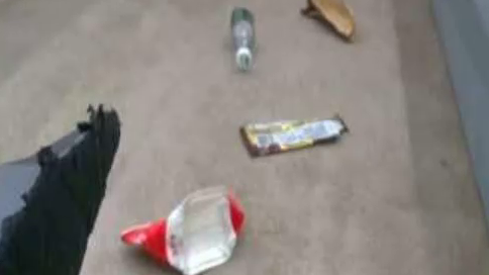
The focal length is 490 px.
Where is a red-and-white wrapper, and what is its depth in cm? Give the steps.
Location: (189, 232)
Endpoints: (153, 259), (242, 208)
Size in the image = √((242 - 153)² + (259 - 208)²) = 103 px
Physical size ≈ 12.9 cm
Depth = focal length × physical size / size in the image = 490 × 12.9 / 103 = 61.4 cm
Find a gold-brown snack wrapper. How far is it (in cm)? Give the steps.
Location: (293, 135)
Endpoints: (242, 140), (347, 132)
Size in the image = √((347 - 242)² + (140 - 132)²) = 105 px
Physical size ≈ 20.2 cm
Depth = focal length × physical size / size in the image = 490 × 20.2 / 105 = 94.3 cm
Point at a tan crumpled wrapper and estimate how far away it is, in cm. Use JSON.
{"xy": [330, 12], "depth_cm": 127.6}
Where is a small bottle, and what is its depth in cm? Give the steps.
Location: (242, 37)
Endpoints: (242, 7), (242, 71)
Size in the image = 71 - 7 = 64 px
Physical size ≈ 14.0 cm
Depth = focal length × physical size / size in the image = 490 × 14.0 / 64 = 107.2 cm
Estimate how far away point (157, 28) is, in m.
1.20
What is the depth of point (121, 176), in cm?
77.9
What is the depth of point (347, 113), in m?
1.00
